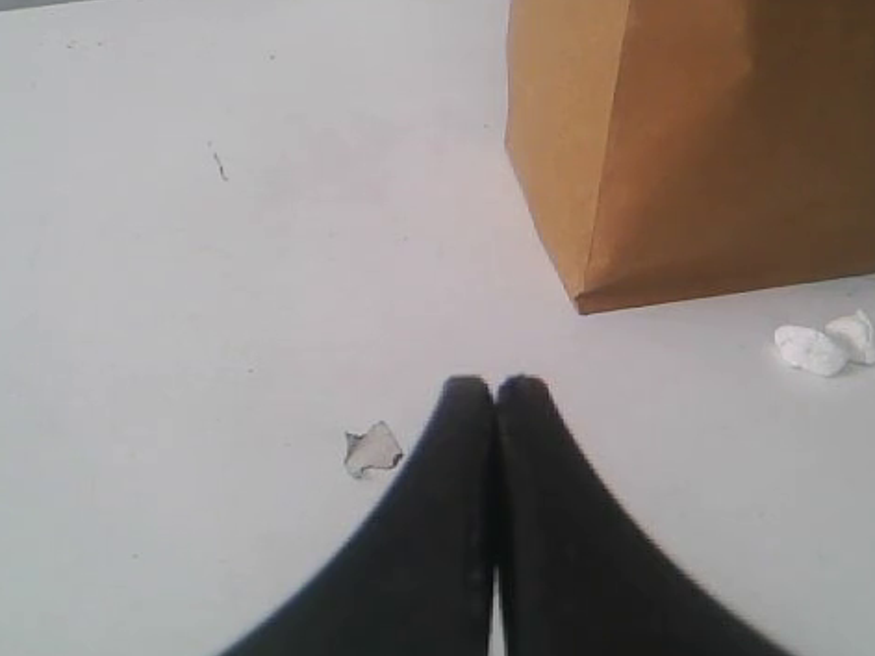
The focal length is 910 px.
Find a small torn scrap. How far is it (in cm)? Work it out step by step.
Pixel: (375, 449)
Edge pixels: (345, 460), (395, 442)
Size in the image = √((395 - 345)² + (460 - 442)²) = 53 px
Physical size ≈ 1.9 cm
Distance from the camera = focal length · physical size / size in the image = 910 · 1.9 / 53 = 32.6 cm
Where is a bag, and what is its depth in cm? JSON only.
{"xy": [790, 0], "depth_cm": 31.2}
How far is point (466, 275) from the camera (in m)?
0.417
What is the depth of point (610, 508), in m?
0.085
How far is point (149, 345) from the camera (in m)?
0.377
